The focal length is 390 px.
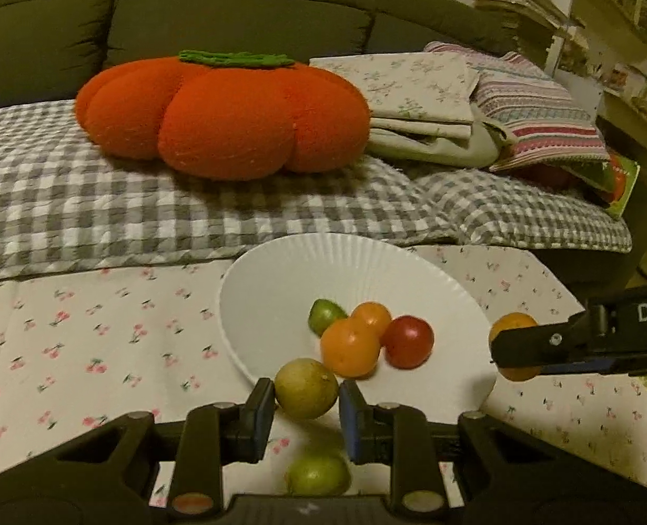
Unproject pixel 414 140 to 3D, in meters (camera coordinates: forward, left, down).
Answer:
(0.603, -0.147, -0.198)

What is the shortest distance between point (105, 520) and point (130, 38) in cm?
89.7

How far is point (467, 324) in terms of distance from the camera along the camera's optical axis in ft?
1.01

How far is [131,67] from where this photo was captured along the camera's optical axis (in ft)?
1.21

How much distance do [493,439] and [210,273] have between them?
29.9 cm

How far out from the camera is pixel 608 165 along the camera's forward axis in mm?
666

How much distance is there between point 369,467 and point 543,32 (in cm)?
137.2

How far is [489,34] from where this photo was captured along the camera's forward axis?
0.96 metres

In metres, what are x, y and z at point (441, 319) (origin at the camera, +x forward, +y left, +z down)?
(0.321, -0.101, 0.047)

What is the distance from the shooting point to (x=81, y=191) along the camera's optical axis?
0.32 meters

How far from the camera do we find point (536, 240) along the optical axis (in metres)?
0.55

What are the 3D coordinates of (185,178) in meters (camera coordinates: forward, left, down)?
(0.375, 0.138, -0.087)

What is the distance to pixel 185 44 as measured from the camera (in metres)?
0.70

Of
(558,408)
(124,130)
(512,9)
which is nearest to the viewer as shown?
(558,408)

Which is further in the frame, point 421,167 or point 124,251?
point 421,167

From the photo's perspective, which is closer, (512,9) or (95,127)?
(95,127)

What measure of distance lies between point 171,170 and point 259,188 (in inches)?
3.72

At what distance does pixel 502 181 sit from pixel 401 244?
32.2 centimetres

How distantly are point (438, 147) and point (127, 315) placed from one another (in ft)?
1.69

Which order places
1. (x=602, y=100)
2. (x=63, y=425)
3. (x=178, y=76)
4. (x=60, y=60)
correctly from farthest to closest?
1. (x=602, y=100)
2. (x=60, y=60)
3. (x=178, y=76)
4. (x=63, y=425)

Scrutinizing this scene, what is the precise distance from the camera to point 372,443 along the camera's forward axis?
98 mm

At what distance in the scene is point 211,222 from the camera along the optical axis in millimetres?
359

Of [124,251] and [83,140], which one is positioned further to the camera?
[83,140]
